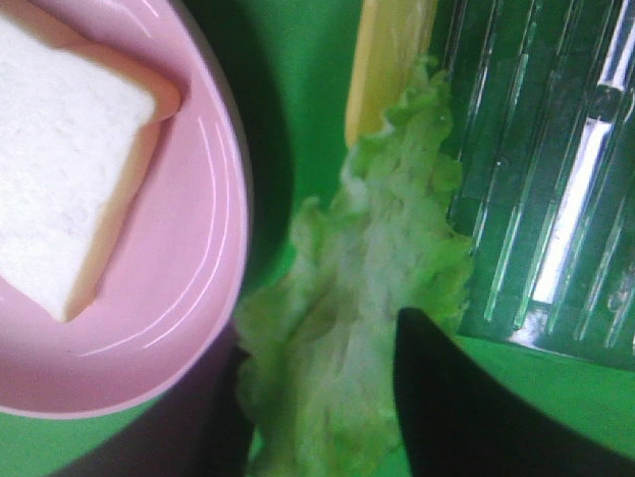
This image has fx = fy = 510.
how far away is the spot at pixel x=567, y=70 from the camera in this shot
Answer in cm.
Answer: It's 16.1 centimeters away.
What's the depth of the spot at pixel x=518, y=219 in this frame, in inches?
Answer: It's roughly 7.1 inches from the lens.
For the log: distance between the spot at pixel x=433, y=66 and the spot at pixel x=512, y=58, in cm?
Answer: They're about 2.4 centimeters apart.
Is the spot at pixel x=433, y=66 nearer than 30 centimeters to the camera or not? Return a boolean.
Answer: true
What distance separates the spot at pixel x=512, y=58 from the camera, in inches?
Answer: About 6.4 inches.
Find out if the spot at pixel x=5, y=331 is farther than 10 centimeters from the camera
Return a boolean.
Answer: true
